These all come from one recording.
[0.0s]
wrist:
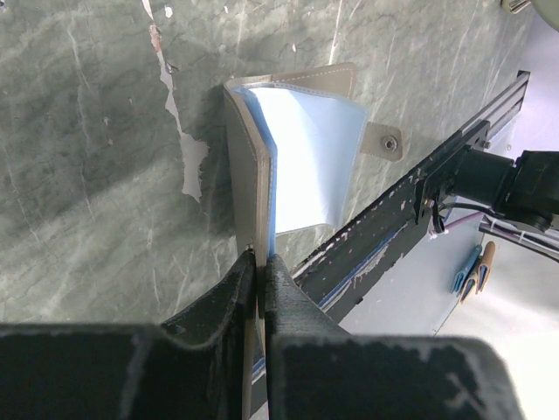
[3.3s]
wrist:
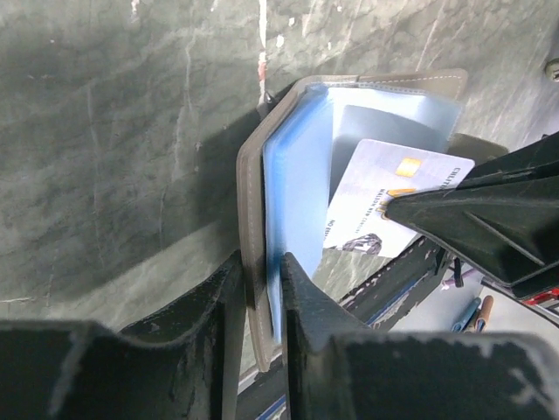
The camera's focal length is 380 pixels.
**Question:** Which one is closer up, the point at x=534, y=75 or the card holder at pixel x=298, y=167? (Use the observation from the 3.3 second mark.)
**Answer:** the card holder at pixel x=298, y=167

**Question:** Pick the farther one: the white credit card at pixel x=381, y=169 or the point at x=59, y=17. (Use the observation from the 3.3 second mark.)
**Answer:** the white credit card at pixel x=381, y=169

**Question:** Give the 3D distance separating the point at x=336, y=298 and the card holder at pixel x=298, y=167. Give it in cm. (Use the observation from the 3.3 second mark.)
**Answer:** roughly 18.2 cm

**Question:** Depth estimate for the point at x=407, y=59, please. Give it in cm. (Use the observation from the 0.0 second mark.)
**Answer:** roughly 31.6 cm

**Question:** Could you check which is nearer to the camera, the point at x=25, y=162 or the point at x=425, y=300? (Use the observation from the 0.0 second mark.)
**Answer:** the point at x=25, y=162

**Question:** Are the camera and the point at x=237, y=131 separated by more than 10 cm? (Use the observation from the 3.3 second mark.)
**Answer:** yep

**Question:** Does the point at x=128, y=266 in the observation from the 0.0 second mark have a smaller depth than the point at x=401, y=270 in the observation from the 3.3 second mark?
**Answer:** yep

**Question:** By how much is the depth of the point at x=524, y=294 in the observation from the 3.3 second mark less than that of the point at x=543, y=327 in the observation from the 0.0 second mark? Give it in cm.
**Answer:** 72.3 cm

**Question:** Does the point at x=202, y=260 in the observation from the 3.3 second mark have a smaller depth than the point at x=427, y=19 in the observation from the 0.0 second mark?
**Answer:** yep

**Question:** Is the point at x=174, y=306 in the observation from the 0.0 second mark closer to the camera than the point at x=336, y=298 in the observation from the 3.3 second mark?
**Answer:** yep

